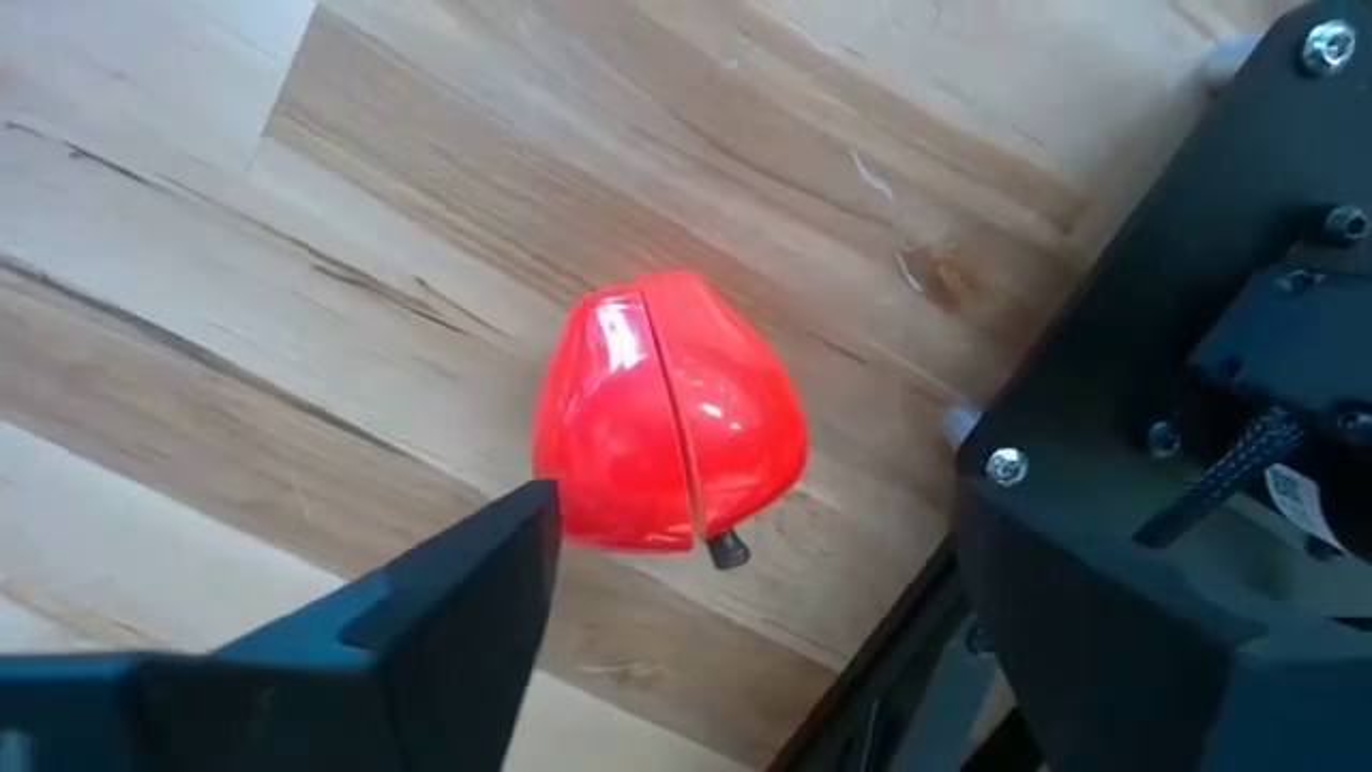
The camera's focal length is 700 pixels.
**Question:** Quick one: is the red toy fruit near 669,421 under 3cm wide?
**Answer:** no

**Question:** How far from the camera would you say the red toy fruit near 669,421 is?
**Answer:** 13.1cm

